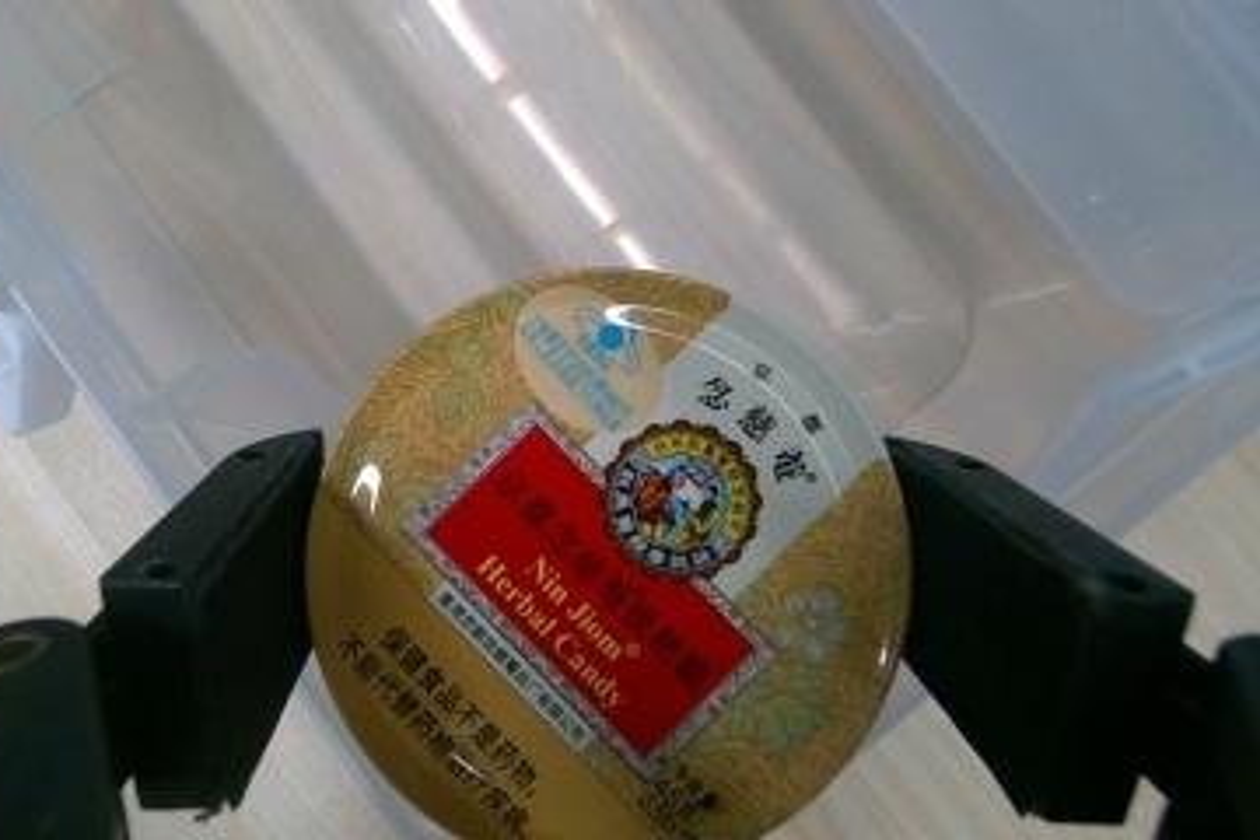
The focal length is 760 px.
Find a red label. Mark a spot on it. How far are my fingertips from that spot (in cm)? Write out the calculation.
Where the fingertips would meet: at (580, 464), depth ~ 11.2 cm
Red label: at (631, 635), depth ~ 7.5 cm
Ahead = object depth - fingertip depth = 7.5 - 11.2 = -3.7 cm
Right of the fingertips ~ 0.2 cm
Down from the fingertips ~ 1.5 cm
Straight-line distance = sqrt(ahead**2 + right**2 + down**2) = sqrt((-3.7)**2 + 0.2**2 + 1.5**2) = 4.0 cm
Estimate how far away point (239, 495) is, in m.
0.075
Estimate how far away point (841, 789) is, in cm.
20.7
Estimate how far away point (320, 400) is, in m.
0.209
